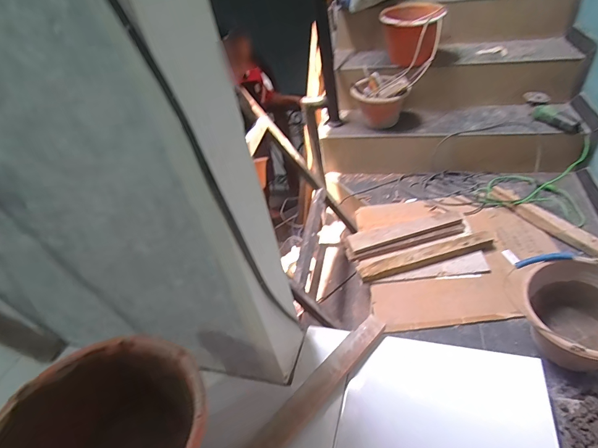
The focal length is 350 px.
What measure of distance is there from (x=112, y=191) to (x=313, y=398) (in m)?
0.530

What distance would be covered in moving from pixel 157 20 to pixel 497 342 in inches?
43.23

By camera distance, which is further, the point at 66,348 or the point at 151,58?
the point at 66,348

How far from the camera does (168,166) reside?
0.431 metres

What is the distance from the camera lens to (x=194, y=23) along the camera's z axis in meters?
0.373

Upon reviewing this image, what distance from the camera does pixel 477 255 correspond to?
118.5 centimetres

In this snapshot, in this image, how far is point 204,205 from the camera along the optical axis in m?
0.459

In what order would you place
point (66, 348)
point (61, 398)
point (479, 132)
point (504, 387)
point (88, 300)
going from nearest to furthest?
point (61, 398)
point (504, 387)
point (88, 300)
point (66, 348)
point (479, 132)

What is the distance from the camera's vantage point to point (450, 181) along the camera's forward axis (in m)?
1.554

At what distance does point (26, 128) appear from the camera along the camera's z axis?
1.522ft

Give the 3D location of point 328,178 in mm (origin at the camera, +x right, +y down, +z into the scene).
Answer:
(154, -227, 1762)

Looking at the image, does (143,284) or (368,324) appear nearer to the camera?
(143,284)

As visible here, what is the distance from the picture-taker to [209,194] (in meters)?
0.443

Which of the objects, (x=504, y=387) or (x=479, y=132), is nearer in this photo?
(x=504, y=387)

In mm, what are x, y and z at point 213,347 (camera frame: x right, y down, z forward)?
(-171, 253, 752)

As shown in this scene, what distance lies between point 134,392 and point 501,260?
1.148m

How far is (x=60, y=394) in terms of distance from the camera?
1.945 ft

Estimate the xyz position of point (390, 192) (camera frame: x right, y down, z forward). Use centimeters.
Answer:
(42.0, -14.2, 157.6)

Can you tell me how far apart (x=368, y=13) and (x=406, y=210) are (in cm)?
111.0

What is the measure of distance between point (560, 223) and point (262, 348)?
1190mm

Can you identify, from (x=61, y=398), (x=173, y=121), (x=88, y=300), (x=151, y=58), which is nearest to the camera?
(x=151, y=58)

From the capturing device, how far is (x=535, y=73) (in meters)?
1.519

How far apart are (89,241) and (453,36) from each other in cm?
189.2
